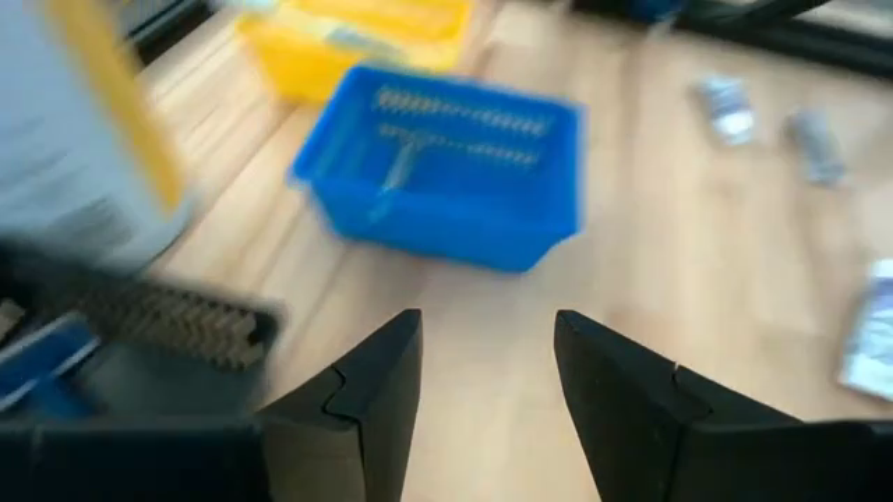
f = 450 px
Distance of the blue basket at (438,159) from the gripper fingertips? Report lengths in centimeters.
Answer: 23.5 centimeters.
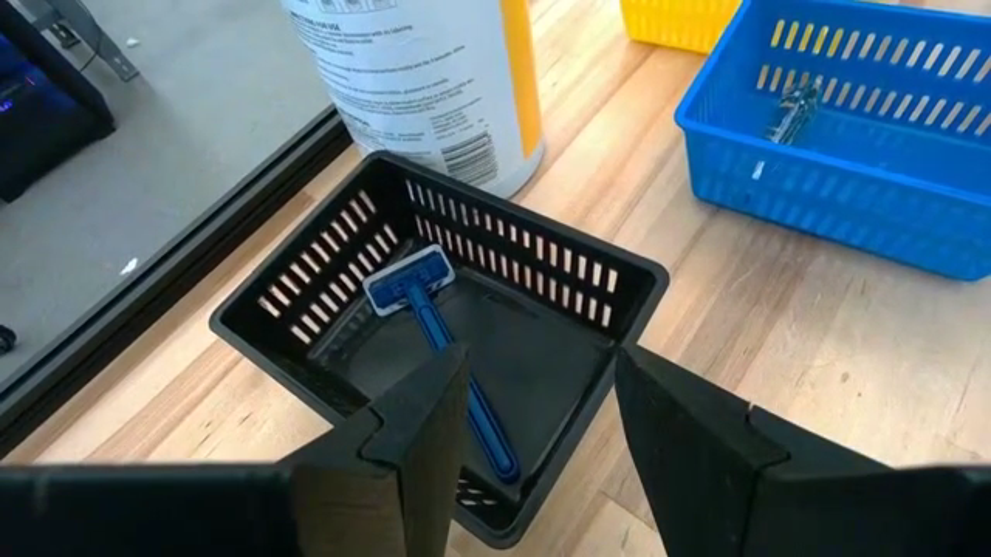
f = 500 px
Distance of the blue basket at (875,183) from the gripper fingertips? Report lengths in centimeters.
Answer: 16.8 centimeters.
